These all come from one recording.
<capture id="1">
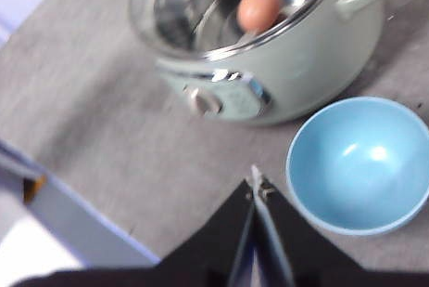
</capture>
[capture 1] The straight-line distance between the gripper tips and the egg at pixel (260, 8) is 33.1 cm.
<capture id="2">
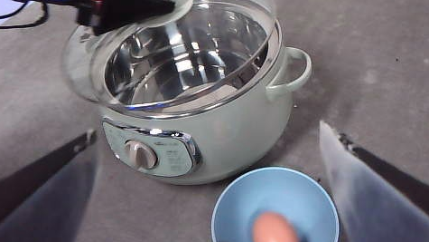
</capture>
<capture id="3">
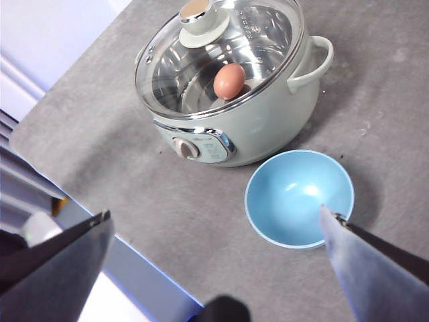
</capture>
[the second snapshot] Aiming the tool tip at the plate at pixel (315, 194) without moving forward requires 10.2 cm to the right and 19.7 cm down.
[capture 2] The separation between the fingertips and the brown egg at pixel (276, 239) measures 29.7 cm.
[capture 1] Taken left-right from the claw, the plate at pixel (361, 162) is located 9.6 cm to the right.
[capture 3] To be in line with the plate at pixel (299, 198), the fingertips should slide 10.1 cm to the right.
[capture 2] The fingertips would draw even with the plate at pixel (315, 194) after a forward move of 21.6 cm.
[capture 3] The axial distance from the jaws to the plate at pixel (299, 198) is 22.3 cm.
